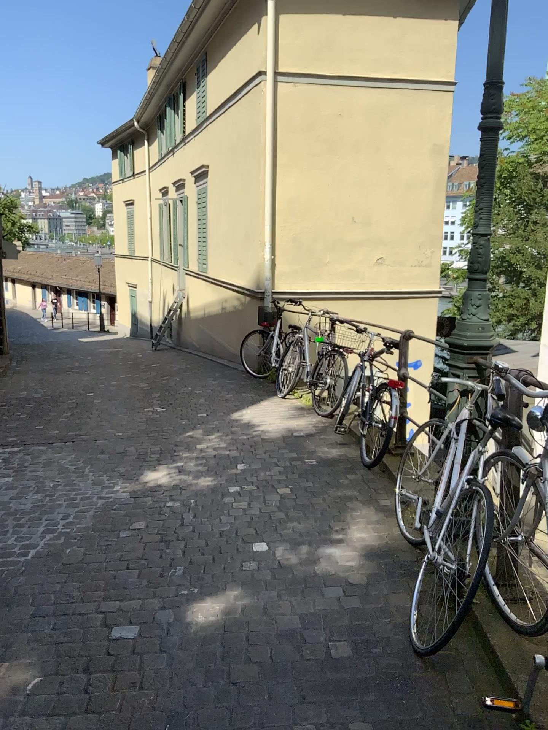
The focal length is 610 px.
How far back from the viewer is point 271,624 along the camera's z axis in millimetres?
2479

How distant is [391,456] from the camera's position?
15.7ft

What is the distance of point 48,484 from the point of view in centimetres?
429

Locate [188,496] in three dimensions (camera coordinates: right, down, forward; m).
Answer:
(-0.57, 0.87, 3.99)

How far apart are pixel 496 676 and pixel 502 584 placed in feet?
1.72

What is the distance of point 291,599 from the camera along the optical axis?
2674 millimetres

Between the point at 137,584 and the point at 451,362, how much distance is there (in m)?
1.90

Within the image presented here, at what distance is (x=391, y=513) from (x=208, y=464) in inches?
62.1

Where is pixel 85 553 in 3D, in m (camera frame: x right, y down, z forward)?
(-0.98, 0.99, 3.18)

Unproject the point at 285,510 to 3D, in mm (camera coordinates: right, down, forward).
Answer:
(62, 897, 3717)

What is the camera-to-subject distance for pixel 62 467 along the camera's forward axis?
4668 millimetres

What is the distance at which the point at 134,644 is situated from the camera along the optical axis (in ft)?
7.78

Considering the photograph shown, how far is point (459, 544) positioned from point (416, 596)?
0.29m

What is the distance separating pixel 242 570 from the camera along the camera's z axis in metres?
2.95

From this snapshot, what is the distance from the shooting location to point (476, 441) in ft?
8.96

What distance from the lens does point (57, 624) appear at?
8.28 ft

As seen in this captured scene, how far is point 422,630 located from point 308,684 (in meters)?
0.51
